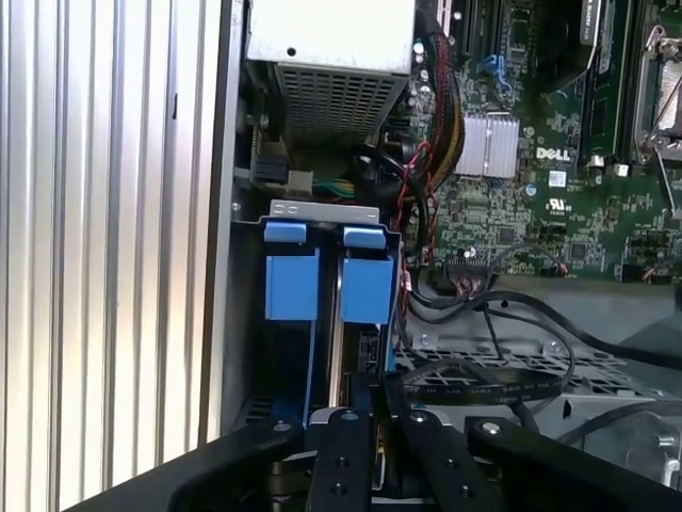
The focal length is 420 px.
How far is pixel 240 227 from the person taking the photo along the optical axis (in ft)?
0.541

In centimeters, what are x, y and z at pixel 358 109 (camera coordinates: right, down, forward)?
(0.9, -7.5, 20.7)

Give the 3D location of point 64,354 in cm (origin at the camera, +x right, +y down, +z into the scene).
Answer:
(-20.7, 7.0, 31.3)

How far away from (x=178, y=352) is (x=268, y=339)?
0.080m

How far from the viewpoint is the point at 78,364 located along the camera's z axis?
1.033 feet

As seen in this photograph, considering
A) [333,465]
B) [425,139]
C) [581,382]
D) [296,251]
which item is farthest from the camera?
[425,139]

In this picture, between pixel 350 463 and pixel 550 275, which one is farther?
pixel 550 275

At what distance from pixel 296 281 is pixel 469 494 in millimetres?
108

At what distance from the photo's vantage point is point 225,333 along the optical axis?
164 mm

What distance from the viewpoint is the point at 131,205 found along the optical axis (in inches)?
12.41

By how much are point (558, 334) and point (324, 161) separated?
223 mm

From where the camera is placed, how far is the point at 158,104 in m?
0.315

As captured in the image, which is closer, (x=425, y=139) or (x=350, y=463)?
(x=350, y=463)

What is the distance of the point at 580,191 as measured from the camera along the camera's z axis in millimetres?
320

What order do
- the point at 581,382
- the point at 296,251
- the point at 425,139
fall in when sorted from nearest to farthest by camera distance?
the point at 296,251 → the point at 581,382 → the point at 425,139

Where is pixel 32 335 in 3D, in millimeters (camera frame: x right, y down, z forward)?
(-229, 55, 310)

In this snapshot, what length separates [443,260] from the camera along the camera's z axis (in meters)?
0.314

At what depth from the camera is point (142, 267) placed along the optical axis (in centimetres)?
31.8

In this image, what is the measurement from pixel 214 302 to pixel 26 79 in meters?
0.276

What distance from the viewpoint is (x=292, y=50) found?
157 millimetres

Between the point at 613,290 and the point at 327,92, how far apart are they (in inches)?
11.38

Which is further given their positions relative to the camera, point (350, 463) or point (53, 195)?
point (53, 195)
